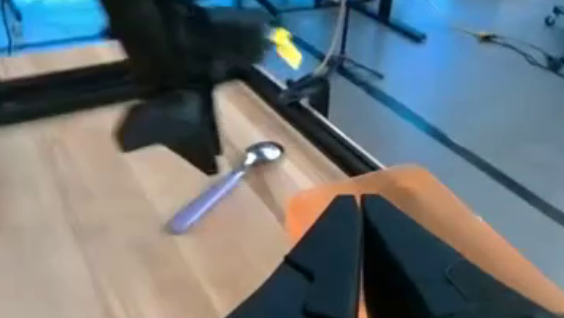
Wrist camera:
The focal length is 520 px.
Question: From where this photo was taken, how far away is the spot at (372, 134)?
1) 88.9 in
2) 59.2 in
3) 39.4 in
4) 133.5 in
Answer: 1

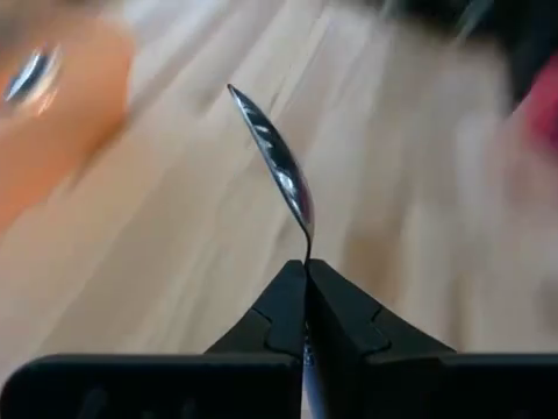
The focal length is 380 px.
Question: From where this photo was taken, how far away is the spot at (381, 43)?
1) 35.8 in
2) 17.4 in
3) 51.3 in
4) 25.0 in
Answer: 2

